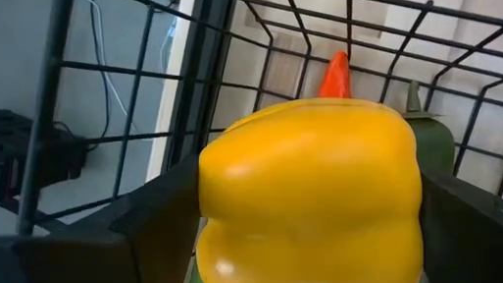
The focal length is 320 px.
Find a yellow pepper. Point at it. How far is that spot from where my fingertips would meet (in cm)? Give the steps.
Where the fingertips would meet: pixel (301, 169), depth ~ 11.0 cm
Yellow pepper: pixel (310, 190), depth ~ 8.4 cm
Ahead = object depth - fingertip depth = 8.4 - 11.0 = -2.6 cm
Right of the fingertips ~ 0.0 cm
Down from the fingertips ~ 0.1 cm
Total distance = sqrt(ahead**2 + right**2 + down**2) = sqrt((-2.6)**2 + 0.0**2 + 0.1**2) = 2.6 cm
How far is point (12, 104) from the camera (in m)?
1.371
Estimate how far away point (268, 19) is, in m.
0.207
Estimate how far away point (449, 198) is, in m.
0.076
